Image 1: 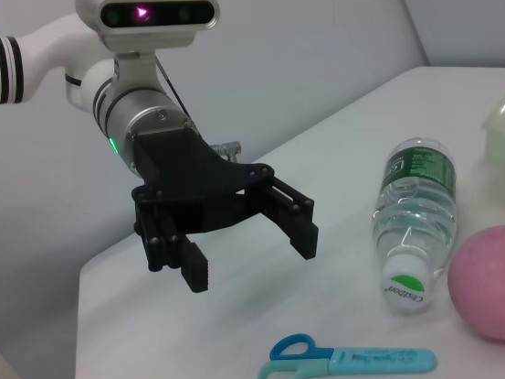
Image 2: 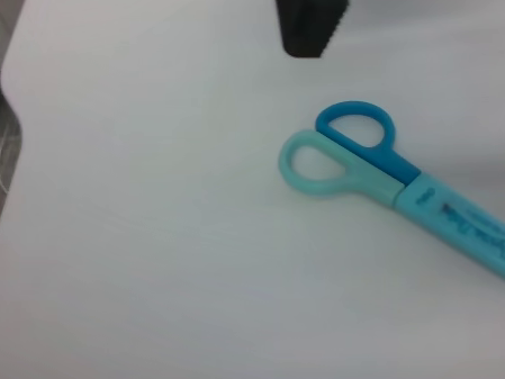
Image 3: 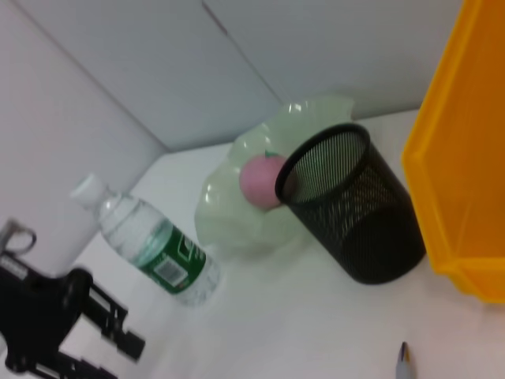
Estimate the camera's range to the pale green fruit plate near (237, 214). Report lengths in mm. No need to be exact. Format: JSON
{"value_mm": 571}
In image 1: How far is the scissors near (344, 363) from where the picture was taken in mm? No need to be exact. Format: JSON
{"value_mm": 351}
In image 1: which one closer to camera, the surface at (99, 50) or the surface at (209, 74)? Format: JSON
{"value": "surface at (99, 50)"}
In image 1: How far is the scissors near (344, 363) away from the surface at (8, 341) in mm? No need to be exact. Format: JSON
{"value_mm": 610}
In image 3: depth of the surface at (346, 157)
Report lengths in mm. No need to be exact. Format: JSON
{"value_mm": 386}
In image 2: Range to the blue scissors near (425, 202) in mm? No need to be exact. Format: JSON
{"value_mm": 247}
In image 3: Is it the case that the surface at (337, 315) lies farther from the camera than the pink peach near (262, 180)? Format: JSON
{"value": false}
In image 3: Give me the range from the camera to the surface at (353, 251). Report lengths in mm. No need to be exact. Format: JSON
{"value_mm": 365}
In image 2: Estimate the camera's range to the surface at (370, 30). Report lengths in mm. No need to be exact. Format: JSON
{"value_mm": 323}
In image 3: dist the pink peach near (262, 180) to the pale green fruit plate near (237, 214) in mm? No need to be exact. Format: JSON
{"value_mm": 67}
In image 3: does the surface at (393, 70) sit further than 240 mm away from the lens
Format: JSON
{"value": true}
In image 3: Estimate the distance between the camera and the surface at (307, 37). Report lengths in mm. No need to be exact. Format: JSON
{"value_mm": 527}
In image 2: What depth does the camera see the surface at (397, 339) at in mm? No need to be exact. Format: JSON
{"value_mm": 225}
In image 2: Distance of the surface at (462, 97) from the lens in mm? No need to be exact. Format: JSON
{"value_mm": 286}
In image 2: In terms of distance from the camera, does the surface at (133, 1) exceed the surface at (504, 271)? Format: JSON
{"value": true}
